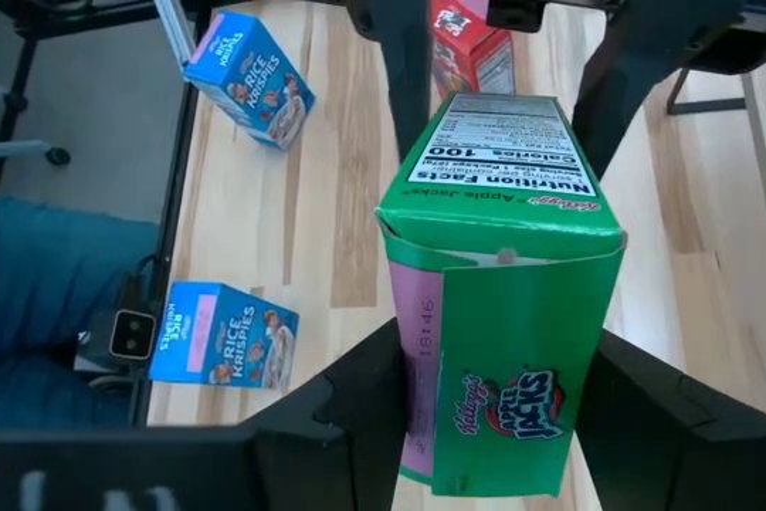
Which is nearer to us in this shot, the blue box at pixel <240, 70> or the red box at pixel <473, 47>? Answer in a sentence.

Of the red box at pixel <473, 47> and the blue box at pixel <240, 70>, the one nearer the lens is the red box.

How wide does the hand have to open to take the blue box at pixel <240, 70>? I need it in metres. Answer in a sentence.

Side to side, the width of the blue box at pixel <240, 70> is about 0.080 metres.

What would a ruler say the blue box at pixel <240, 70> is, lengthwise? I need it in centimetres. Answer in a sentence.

The true length of the blue box at pixel <240, 70>, not its pixel size, is 12.4 centimetres.

